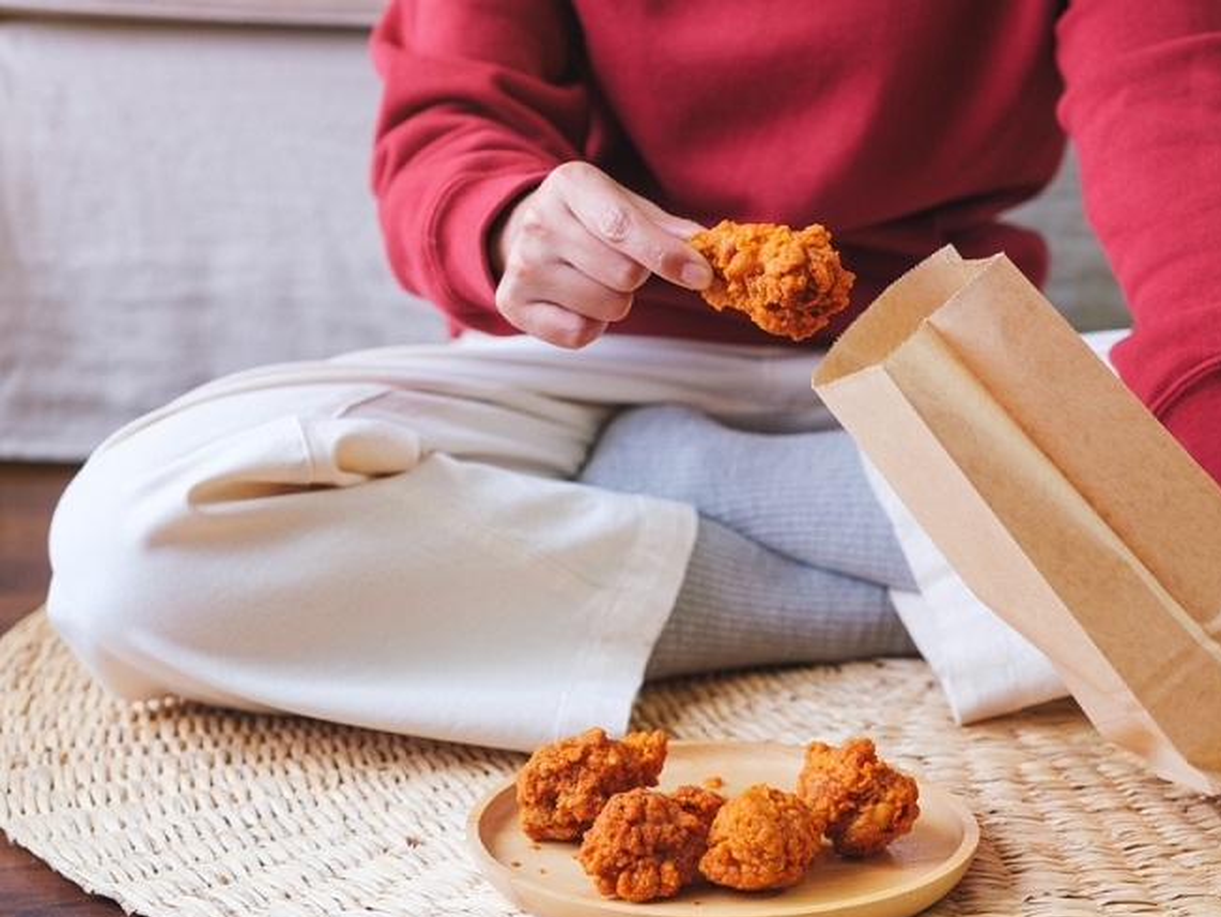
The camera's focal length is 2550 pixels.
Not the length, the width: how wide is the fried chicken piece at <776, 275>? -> 4.3 cm
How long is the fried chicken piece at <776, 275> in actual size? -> 7.2 cm
